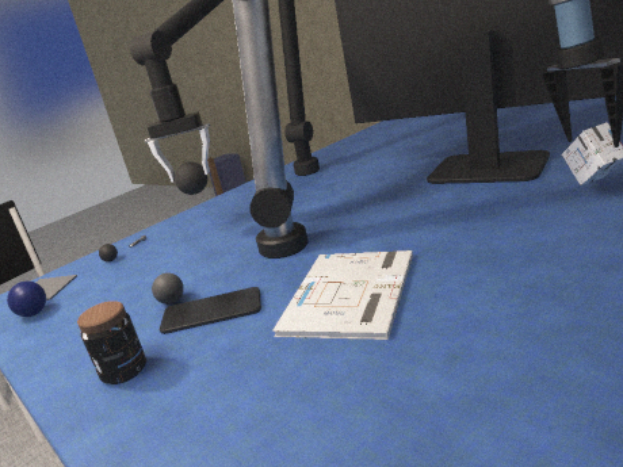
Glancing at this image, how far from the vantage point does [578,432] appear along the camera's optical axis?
0.48 m

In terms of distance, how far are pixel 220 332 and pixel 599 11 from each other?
32.98 inches

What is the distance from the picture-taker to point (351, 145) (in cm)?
160.9

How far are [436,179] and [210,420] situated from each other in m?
0.75

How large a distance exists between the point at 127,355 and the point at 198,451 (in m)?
0.19

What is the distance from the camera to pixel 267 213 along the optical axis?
92.3 cm

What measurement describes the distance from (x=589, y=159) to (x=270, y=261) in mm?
546

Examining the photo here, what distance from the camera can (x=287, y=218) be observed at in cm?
92.5

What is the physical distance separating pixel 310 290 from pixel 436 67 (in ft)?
1.96

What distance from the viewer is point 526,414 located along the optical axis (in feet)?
1.67

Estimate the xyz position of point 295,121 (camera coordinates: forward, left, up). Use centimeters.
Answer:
(137.2, 4.2, 29.2)

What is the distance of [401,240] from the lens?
3.019ft

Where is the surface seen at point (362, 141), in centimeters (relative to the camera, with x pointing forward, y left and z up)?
(162.6, -15.3, 28.1)

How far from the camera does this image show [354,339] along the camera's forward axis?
0.68 meters

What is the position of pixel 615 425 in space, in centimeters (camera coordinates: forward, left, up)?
(48.1, -26.6, -17.0)

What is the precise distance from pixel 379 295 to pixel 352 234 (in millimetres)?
257

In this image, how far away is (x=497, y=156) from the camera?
111.9 centimetres

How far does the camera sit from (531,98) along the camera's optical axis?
1060 millimetres
